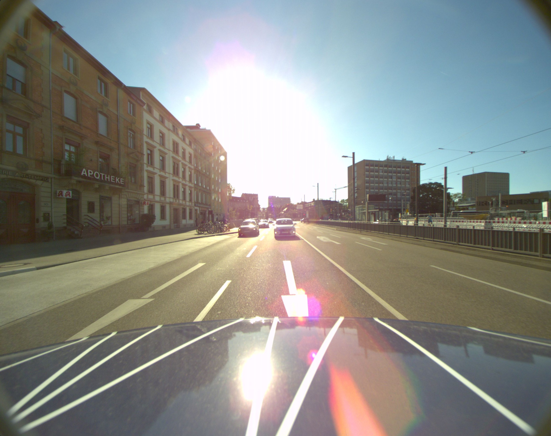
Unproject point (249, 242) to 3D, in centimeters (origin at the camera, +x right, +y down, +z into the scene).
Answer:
(-191, 153, 1342)

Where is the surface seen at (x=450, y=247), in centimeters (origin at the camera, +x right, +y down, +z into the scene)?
(835, 131, 932)

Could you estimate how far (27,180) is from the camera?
1216 centimetres

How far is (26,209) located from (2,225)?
1864 millimetres

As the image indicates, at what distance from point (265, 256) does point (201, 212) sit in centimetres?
4051

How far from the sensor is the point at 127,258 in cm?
834

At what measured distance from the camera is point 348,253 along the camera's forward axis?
8.76 m

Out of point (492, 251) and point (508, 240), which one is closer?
point (508, 240)

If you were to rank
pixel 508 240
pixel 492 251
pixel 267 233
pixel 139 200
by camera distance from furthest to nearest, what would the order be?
pixel 139 200, pixel 267 233, pixel 492 251, pixel 508 240

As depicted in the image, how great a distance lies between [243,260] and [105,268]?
4.78 metres

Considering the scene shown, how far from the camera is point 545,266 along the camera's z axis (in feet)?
19.6

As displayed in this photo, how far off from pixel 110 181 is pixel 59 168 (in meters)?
3.21

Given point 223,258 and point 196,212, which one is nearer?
point 223,258

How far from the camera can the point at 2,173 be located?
11073 mm

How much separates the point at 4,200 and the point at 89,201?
4.93 metres

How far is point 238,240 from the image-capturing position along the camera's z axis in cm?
1465

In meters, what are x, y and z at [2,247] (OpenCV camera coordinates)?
(-15.97, 1.59, 11.28)

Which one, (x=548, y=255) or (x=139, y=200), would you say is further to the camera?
(x=139, y=200)

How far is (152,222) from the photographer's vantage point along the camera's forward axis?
74.5 feet

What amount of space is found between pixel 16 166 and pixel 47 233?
4314mm

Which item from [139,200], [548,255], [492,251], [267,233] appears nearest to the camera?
[548,255]

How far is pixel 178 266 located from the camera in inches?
279

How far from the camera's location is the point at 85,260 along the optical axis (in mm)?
7589
